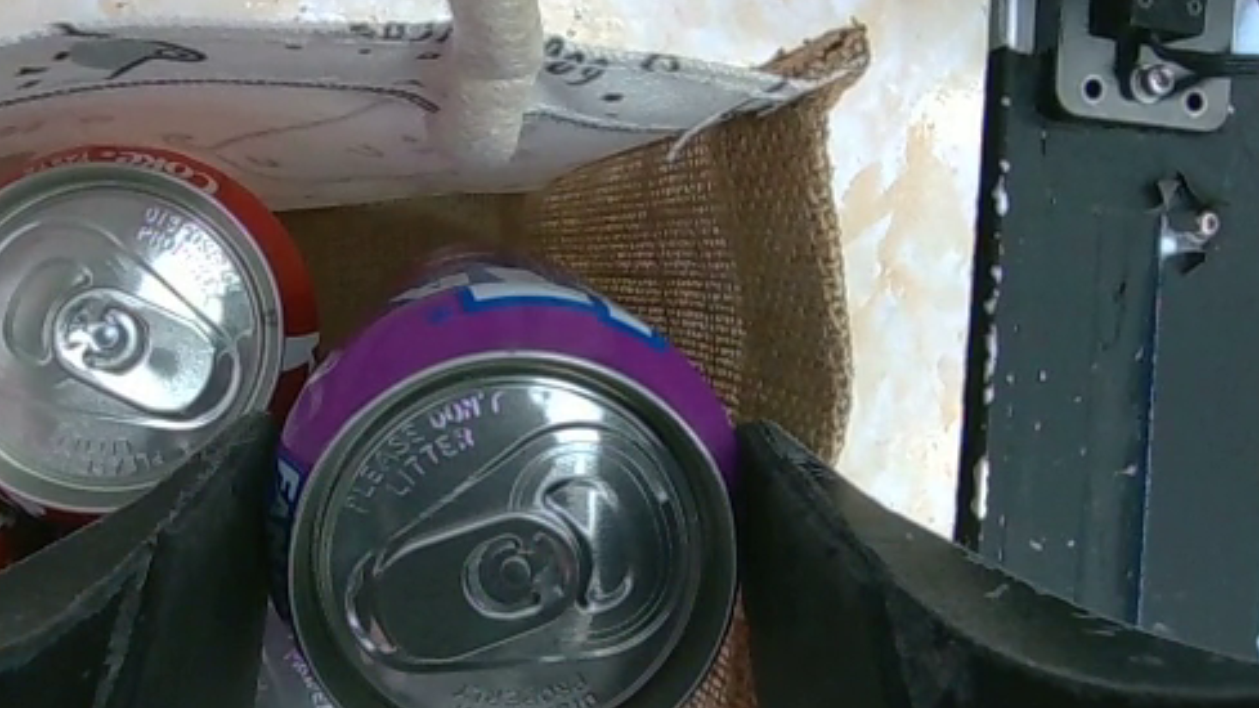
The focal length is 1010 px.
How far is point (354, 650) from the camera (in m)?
0.12
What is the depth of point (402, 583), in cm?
11.7
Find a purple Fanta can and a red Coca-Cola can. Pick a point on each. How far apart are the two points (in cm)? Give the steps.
Purple Fanta can: pixel (503, 521), depth: about 11.6 cm
Red Coca-Cola can: pixel (114, 305), depth: about 15.4 cm
Difference in the image plane: about 6.5 cm
Depth difference = 15.4 - 11.6 = 3.8 cm
Straight-line distance = sqrt(difference in the image plane^2 + depth difference^2) = sqrt(6.5^2 + 3.8^2) = 7.5 cm
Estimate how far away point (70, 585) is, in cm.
8.8
